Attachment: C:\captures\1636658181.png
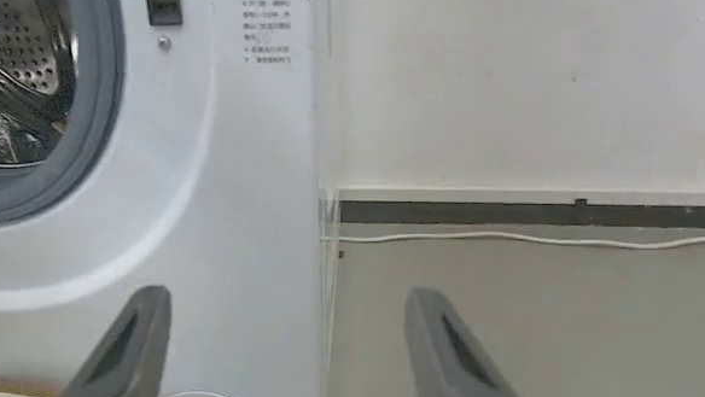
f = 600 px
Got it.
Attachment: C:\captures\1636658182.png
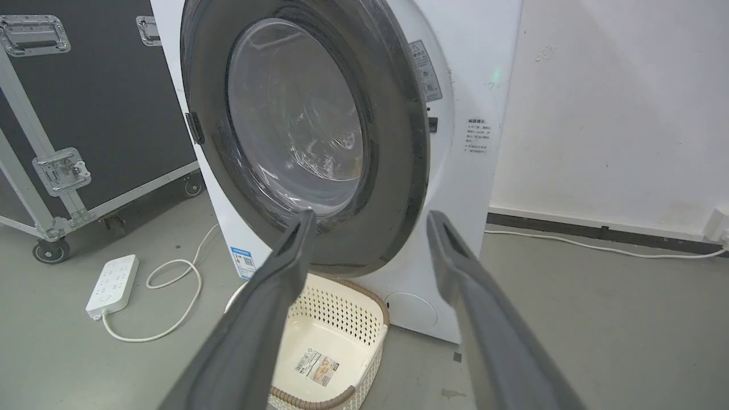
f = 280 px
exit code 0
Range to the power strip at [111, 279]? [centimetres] 84.0 cm, roughly.
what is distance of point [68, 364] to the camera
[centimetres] I'd estimate 62.2 cm.
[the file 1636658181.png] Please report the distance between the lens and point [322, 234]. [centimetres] The depth is 46.7 cm.
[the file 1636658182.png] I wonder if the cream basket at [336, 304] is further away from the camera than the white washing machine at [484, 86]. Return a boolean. True
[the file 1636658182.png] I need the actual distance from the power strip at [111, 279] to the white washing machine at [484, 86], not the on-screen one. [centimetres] 112.7 cm or so.
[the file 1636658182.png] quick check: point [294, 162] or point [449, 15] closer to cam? Looks like point [449, 15].
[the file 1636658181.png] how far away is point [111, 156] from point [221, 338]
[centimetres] Approximately 17.9 cm.
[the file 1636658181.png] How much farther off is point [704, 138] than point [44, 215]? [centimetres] 53.7 cm more distance.
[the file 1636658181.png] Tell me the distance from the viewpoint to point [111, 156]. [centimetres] 43.7 cm from the camera.
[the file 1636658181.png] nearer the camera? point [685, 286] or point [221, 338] The closer one is point [221, 338].
